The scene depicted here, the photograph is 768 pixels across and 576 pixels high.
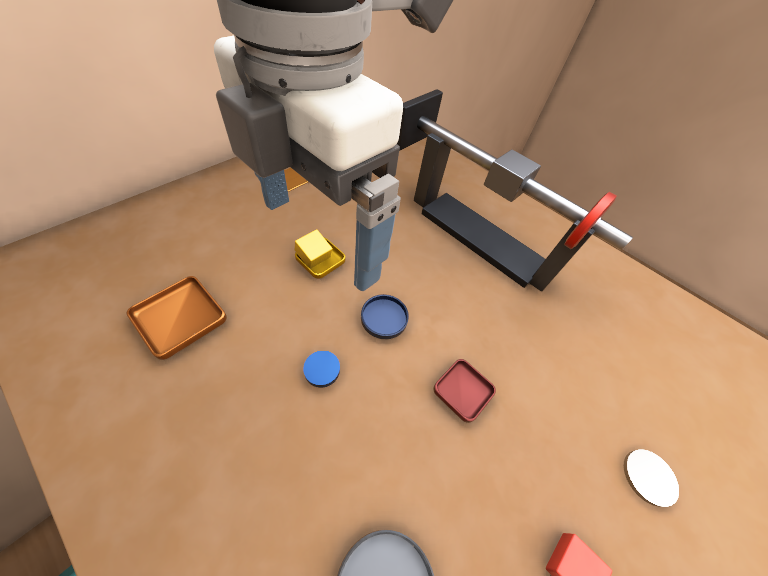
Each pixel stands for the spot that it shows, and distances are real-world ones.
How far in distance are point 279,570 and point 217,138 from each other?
25.01 inches

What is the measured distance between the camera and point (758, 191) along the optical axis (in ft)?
4.247

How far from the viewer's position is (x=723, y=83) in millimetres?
1208

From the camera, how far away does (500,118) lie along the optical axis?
1.388 m

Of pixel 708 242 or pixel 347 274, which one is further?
pixel 708 242

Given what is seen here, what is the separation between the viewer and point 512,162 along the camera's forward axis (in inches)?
17.56

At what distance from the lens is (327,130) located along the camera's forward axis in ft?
0.488

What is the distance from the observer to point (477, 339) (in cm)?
45.3

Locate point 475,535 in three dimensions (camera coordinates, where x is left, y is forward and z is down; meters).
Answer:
(-0.091, 0.324, 0.247)

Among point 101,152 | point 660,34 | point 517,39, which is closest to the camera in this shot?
point 101,152

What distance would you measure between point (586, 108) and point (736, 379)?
5.062 ft

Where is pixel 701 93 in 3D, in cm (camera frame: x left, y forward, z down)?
(-123.3, 126.0, -75.5)

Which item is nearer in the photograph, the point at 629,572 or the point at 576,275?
the point at 629,572

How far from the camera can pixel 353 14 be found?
0.139 m

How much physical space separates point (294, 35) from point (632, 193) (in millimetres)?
1972

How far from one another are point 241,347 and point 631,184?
6.265 ft

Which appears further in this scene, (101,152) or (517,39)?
(517,39)

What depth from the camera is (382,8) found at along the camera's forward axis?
6.87 inches

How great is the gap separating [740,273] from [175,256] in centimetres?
217.0

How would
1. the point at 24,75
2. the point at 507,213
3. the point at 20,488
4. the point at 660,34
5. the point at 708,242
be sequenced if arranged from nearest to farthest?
the point at 24,75 < the point at 507,213 < the point at 20,488 < the point at 660,34 < the point at 708,242

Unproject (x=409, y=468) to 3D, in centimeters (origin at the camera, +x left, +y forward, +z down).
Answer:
(-2.8, 35.3, 19.6)

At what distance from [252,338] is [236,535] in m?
0.206

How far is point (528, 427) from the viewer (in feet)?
1.280
